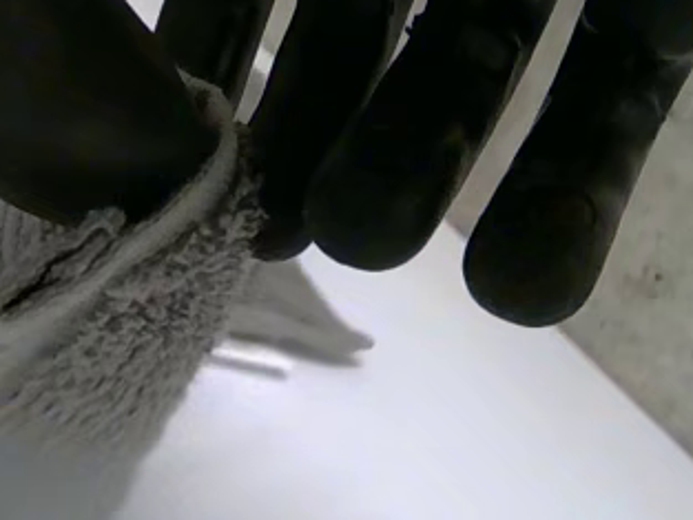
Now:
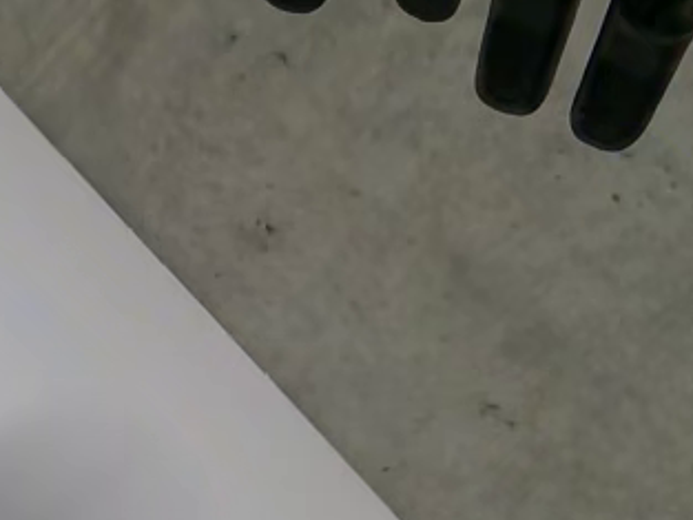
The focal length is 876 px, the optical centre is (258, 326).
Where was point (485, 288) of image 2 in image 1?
out of view
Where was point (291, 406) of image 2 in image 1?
[687, 455]
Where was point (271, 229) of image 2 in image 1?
[660, 276]
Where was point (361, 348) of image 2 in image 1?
out of view
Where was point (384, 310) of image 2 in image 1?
out of view
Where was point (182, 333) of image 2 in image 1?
[578, 378]
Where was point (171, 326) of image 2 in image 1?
[567, 372]
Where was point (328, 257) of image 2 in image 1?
out of view
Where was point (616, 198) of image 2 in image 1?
out of view
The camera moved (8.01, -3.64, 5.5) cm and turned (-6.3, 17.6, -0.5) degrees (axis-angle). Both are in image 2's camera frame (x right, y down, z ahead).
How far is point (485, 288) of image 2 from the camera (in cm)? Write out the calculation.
Match in image 1: out of view, so can't triangulate
Depth by eye: about 59.6 cm
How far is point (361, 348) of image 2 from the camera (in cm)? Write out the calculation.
Match in image 1: out of view, so can't triangulate
Depth by eye: about 62.8 cm
